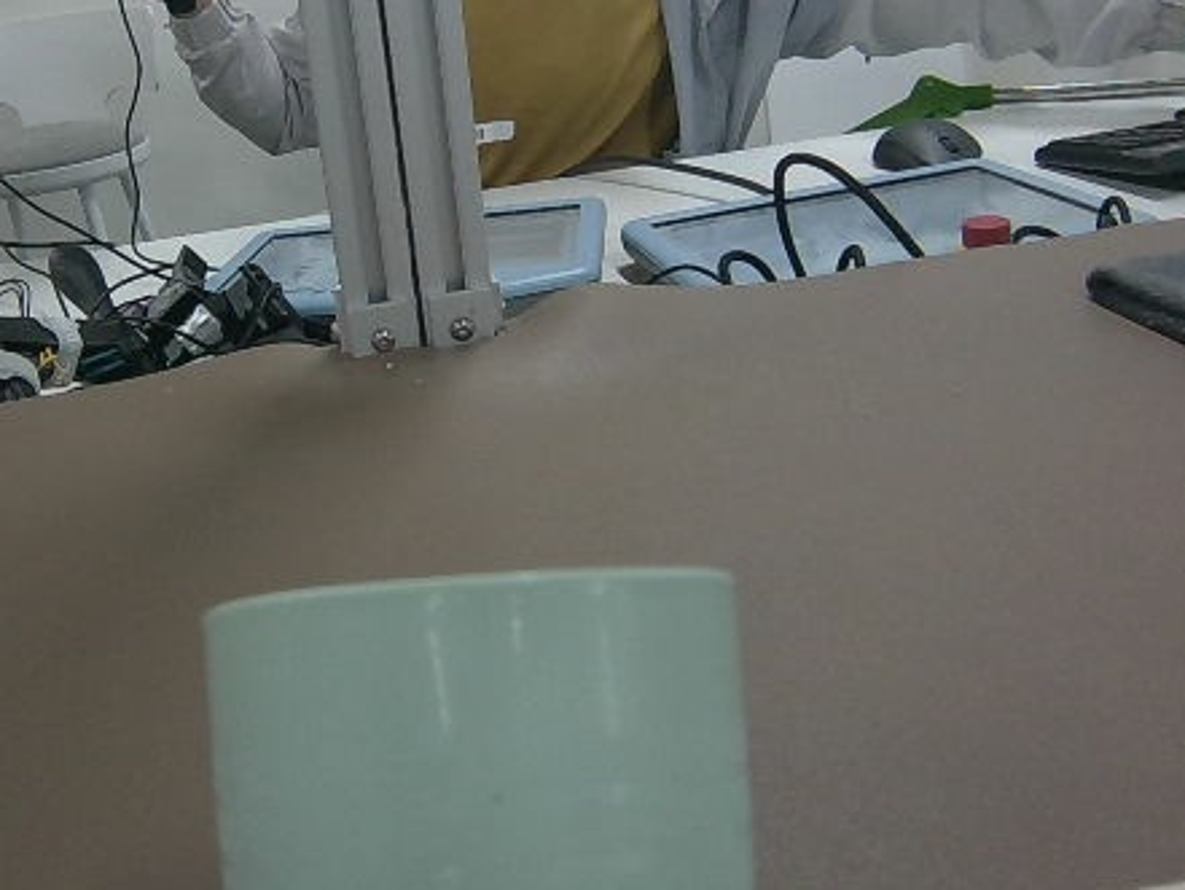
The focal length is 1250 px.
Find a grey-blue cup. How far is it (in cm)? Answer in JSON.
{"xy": [466, 756], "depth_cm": 12.1}
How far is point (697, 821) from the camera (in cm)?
12.5
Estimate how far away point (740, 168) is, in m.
1.17
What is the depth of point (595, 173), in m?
1.24
